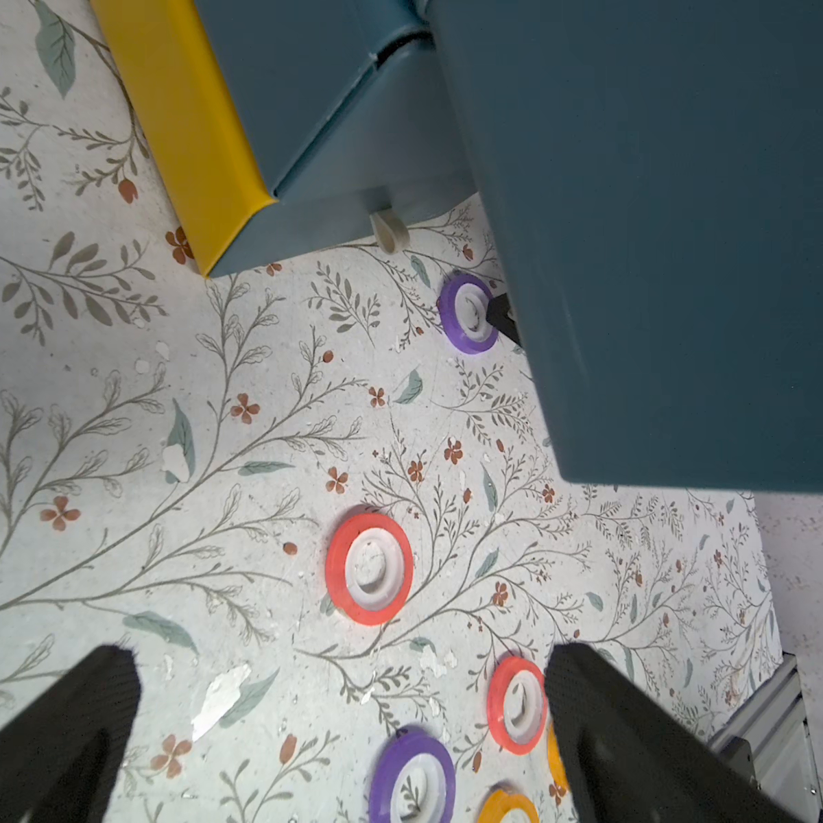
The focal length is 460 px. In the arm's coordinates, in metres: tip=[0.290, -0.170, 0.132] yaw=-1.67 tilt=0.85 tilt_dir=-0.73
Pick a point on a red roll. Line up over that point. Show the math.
Red roll: at (370, 566)
Spot straight below the gripper: (189, 581)
Gap right in the image ≈ 0.097 m
Gap up in the image ≈ -0.002 m
Image right, in the arm's axes = (cos(yaw), sin(yaw)) = (cos(-1.67), sin(-1.67)) = (-0.099, -0.995)
Image up, in the arm's axes = (-sin(yaw), cos(yaw)) = (0.995, -0.099)
Move = gap right × image right + gap up × image up = 0.097 × (-0.099, -0.995) + (-0.002) × (0.995, -0.099) = (-0.012, -0.096) m
Goal = tip + move = (0.290, -0.170) + (-0.012, -0.096) = (0.278, -0.266) m
Length of the move = √((-0.012)² + (-0.096)²) = 0.097 m
Already lined up (within 0.02 m)? 0.097 ≥ 0.02, so no
